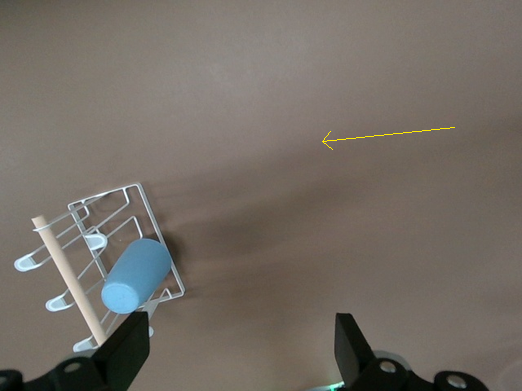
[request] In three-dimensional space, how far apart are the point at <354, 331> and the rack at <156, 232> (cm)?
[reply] I get 50 cm.
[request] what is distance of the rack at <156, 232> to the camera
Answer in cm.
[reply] It's roughly 57 cm from the lens.
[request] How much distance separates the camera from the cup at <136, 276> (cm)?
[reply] Around 45 cm.
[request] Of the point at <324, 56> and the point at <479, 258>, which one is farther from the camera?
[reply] The point at <479, 258>, by depth.
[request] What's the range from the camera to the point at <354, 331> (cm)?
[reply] The point at <354, 331> sits about 13 cm away.
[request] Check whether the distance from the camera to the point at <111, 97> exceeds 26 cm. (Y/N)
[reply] Y.
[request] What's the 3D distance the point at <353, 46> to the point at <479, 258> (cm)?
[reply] 46 cm or so.
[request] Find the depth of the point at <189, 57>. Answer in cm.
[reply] Roughly 49 cm from the viewpoint.
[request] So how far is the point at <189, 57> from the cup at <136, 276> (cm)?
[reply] Looks like 34 cm.
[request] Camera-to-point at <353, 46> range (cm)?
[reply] Roughly 49 cm from the viewpoint.
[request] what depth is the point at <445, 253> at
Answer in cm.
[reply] I'd say 59 cm.
